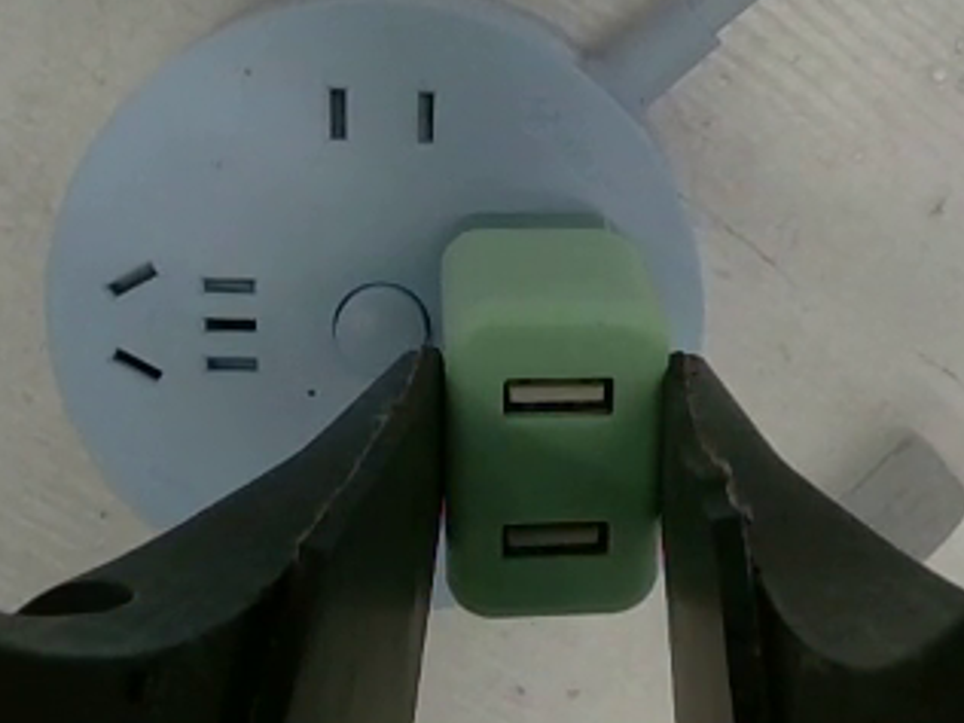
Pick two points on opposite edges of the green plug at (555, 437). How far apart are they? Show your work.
Physical span ≈ 5.1 cm
Edges: (555, 221), (555, 614)
Apparent span = 614 - 221 = 393 px
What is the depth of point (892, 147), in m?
0.213
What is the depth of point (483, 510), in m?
0.137
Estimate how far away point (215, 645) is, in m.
0.061
